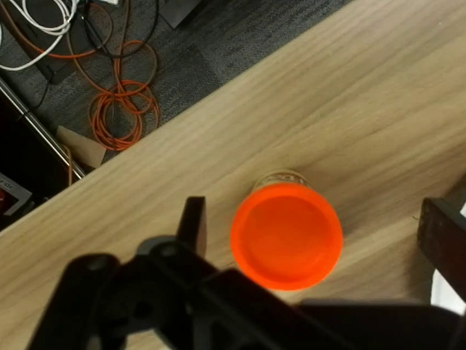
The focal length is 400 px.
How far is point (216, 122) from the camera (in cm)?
22.8
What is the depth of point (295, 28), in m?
1.236
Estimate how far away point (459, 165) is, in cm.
22.2
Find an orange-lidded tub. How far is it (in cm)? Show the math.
Location: (286, 236)
Opposite edges: (245, 197), (326, 276)
Span in pixels = sqrt((326 - 245)^2 + (276 - 197)^2) = 113 px
Actual span: about 5.2 cm
Distance from the camera = focal length * actual span / span in pixels = 400 * 5.2 / 113 = 18.4 cm
